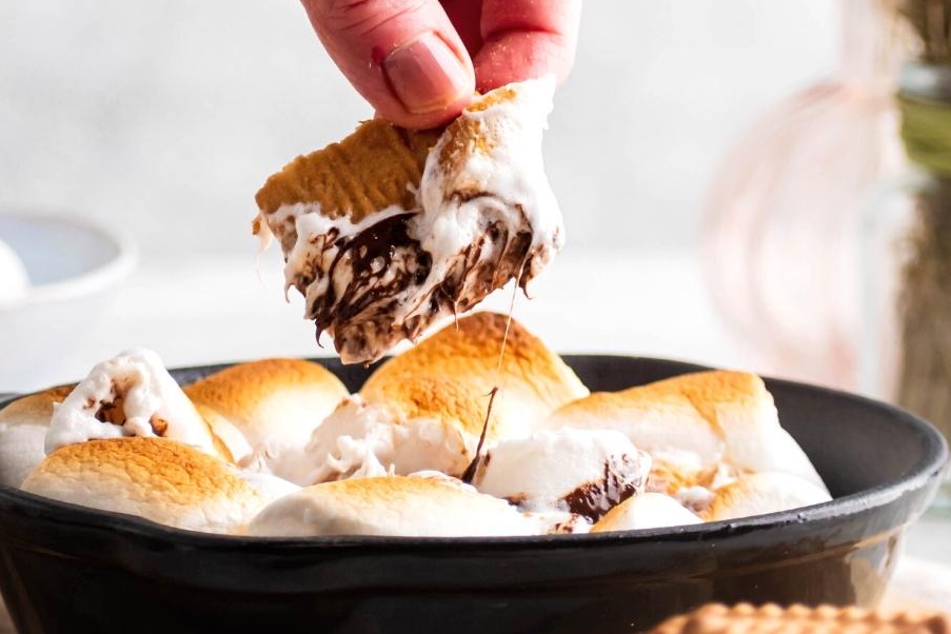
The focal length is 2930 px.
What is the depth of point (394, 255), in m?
0.657
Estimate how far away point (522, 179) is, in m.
0.653
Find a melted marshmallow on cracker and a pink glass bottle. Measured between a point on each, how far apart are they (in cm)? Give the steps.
Melted marshmallow on cracker: pixel (418, 221), depth ≈ 65.8 cm
Pink glass bottle: pixel (811, 200), depth ≈ 111.5 cm
Offset across the image ≈ 14.9 cm
Depth offset = 111.5 − 65.8 = 45.7 cm
Straight-line distance = √(offset across the image² + depth offset²) = √(14.9² + 45.7²) = 48.1 cm
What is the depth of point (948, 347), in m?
0.951
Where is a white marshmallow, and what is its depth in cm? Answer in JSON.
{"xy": [391, 512], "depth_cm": 59.7}
